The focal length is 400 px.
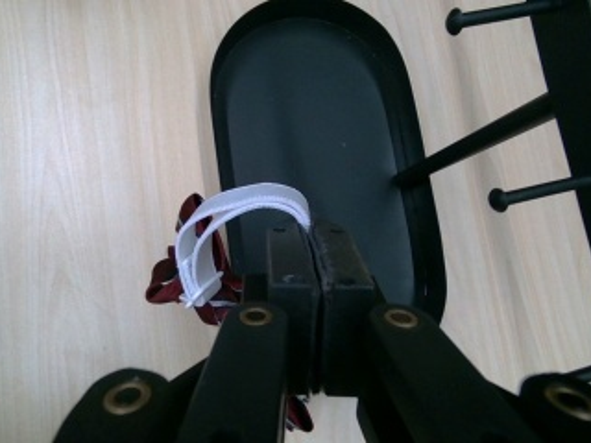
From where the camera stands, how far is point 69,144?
29.4 cm

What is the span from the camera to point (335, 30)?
1.100 ft

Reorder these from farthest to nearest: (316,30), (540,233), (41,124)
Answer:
(540,233)
(316,30)
(41,124)

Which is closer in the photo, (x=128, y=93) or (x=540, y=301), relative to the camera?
(x=128, y=93)

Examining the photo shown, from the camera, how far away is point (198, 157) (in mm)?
311

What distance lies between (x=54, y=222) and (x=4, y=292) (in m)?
0.06

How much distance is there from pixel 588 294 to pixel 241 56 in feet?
1.16

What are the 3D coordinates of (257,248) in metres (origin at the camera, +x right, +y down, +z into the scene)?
(-0.030, 0.021, 0.308)

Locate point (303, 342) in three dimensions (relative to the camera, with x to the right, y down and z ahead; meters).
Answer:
(0.001, 0.024, 0.079)

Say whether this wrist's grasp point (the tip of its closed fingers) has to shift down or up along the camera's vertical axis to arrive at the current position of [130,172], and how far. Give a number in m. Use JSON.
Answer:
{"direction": "up", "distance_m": 0.044}

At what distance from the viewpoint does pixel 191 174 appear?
308 mm

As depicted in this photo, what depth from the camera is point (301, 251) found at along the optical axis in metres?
0.09

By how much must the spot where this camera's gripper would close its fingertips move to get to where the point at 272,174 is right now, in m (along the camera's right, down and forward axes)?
(-0.018, -0.044, 0.204)

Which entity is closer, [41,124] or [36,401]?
[36,401]

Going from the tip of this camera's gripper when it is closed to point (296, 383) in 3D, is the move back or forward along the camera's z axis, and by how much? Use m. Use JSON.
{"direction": "back", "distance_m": 0.033}

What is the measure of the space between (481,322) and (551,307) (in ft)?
0.21

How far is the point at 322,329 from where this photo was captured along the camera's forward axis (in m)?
0.08

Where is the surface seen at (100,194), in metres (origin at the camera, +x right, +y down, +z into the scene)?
(-0.148, -0.020, 0.294)

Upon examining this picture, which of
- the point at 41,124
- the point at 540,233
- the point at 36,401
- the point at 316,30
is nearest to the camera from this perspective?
the point at 36,401

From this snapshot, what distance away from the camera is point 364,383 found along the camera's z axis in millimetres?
77

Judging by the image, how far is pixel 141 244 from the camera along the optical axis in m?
0.29

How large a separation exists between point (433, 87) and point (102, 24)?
280 millimetres

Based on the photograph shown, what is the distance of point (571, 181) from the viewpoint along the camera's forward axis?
15.2cm

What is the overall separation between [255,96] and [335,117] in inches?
2.62

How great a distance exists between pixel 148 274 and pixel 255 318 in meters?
0.24

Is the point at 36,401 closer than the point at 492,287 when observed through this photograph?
Yes

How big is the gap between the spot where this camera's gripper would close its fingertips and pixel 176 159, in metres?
0.22
